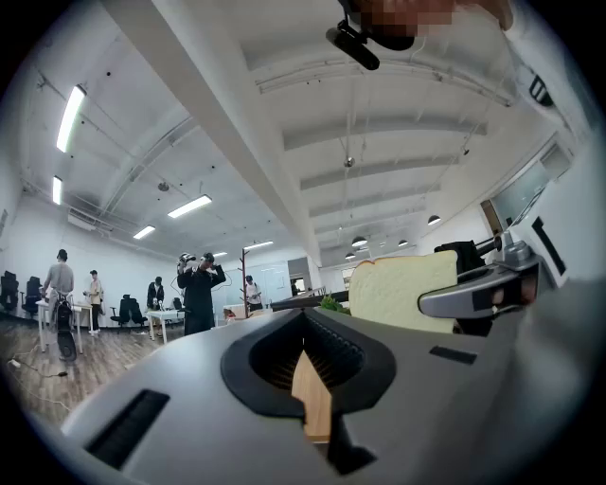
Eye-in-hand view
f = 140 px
> what depth is the surface at (425, 201) at
Use m.
5.11
> Taking the surface at (305, 244) as the reference, how far behind it is the surface at (408, 205) in depth, in m?
1.51
> what is distance of the surface at (263, 207) to the camera
Use m.
4.40
> does the camera sit more than 9 m from the surface at (325, 259)
Write 1 for yes and 0 for no.
0
> Along the viewing direction, how far away is the surface at (186, 237), in m?
4.87
> Could you check if the surface at (419, 168) is closer to the camera than 2 m? Write 1 for yes and 0 for no.
0
